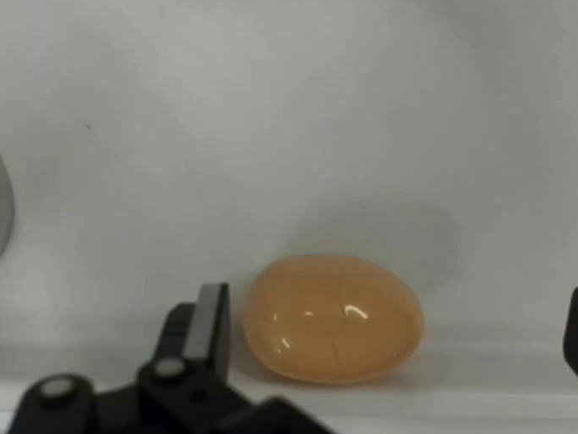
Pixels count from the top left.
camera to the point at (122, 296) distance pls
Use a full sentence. From where the picture was taken, the point at (122, 296) is about 24.1 cm away.
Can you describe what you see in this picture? A glossy orange-brown egg-shaped object rests on a plain whitish surface, with black gripper parts at the lower left and a dark edge at the far right.
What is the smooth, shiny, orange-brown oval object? Looks like a brown egg
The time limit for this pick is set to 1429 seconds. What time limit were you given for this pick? 1429 seconds
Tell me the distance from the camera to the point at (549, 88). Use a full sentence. Measured from the camera, the point at (549, 88) is 22.3 cm away.
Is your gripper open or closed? The gripper looks open, with its visible jaws on opposite sides of the view.
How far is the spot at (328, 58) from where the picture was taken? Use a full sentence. In this image, the depth of the spot at (328, 58) is roughly 21.9 cm.
